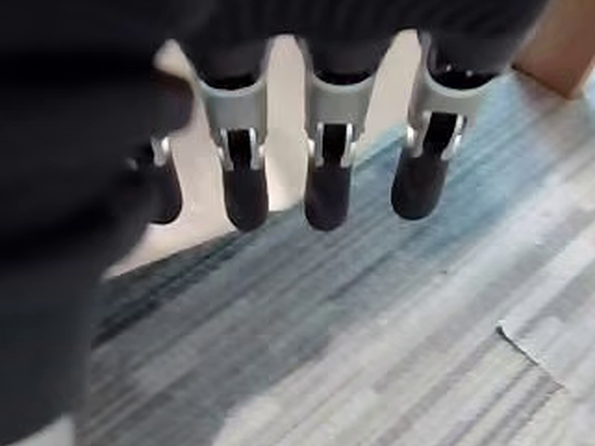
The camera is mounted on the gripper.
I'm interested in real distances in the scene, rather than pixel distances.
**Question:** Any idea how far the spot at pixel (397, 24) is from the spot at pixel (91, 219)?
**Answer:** 4.9 cm

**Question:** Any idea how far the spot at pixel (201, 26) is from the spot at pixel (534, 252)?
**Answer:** 80.5 cm

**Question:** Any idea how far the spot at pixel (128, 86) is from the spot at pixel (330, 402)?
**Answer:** 60.6 cm

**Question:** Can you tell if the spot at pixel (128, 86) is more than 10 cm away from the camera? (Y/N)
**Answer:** N

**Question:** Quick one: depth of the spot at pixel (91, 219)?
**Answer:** 6.8 cm

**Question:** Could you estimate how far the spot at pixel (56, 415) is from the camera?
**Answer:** 7.2 cm

